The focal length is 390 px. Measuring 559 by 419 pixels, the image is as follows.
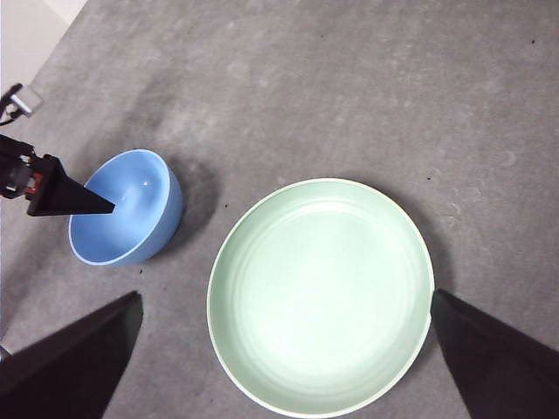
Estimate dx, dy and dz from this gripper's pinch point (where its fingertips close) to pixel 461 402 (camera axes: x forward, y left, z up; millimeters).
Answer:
(155, -122, -107)

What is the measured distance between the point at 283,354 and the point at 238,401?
57 millimetres

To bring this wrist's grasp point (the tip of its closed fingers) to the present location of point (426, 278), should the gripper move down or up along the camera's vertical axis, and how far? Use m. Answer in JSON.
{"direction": "down", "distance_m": 0.023}

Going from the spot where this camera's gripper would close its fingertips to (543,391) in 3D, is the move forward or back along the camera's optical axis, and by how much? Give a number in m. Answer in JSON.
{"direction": "back", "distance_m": 0.048}

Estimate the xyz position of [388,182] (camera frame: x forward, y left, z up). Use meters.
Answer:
(0.369, -0.095, 0.025)

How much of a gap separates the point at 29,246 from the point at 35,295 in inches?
3.20

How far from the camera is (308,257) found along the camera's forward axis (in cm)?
36.2

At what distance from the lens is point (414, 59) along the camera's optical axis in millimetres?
414

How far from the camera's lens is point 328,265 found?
35.2 centimetres

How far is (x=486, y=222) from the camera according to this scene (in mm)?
320

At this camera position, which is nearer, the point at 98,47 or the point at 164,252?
the point at 164,252

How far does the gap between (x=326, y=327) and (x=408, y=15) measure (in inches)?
13.80

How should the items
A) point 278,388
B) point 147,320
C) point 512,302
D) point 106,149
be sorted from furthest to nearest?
point 106,149 → point 147,320 → point 278,388 → point 512,302

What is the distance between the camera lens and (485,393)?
9.5 cm

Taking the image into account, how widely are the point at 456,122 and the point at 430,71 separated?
70 millimetres

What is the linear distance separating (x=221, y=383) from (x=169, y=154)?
288 mm

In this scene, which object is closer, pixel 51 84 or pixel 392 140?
pixel 392 140

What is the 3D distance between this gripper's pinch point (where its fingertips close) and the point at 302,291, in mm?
233

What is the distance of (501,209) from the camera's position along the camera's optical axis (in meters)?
0.319

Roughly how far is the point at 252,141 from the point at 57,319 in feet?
1.012

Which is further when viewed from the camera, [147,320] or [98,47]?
[98,47]

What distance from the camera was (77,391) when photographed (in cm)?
9.2

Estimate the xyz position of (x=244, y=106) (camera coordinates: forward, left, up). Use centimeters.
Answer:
(48.5, 5.1, 12.5)

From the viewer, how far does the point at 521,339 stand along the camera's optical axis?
0.089m

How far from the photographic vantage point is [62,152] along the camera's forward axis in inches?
23.64

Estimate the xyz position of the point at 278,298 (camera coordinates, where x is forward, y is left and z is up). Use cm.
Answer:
(35.7, 0.8, -8.2)

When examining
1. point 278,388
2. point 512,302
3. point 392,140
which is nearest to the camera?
point 512,302
